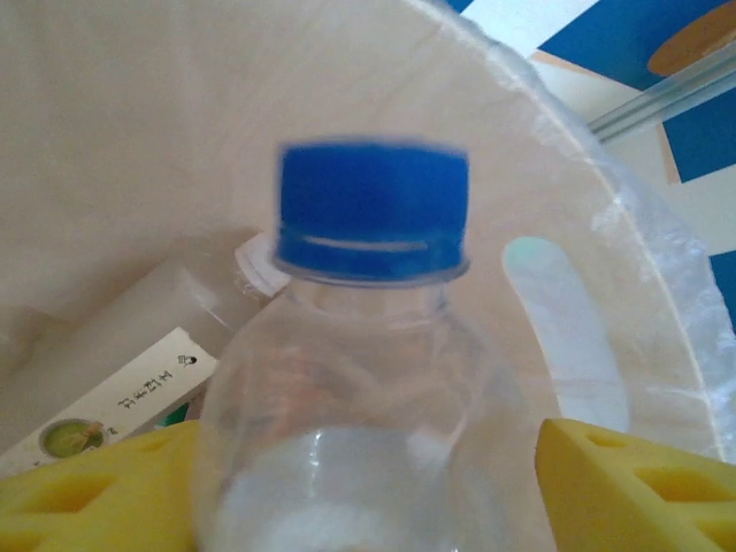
Between the bin at (174, 104) and the labelled bottle at (128, 368), how far is it in cm? Answer: 14 cm
what is distance of the labelled bottle at (128, 368) to the camera
Give it in cm. Answer: 21 cm
How much distance separates the camera from the bin at (174, 104) in cm? Answer: 13 cm
Could you estimate how far the surface at (533, 322) is from the camera in cm? Answer: 19 cm
What's the distance from my viewpoint to the surface at (368, 117) in cm? Answer: 15 cm
Can you tell me whether the surface at (154, 374) or the surface at (265, 129) is closer to the camera? Answer: The surface at (265, 129)
I want to know how far the surface at (579, 255) is from the camera. Give it in cm. Answer: 17 cm
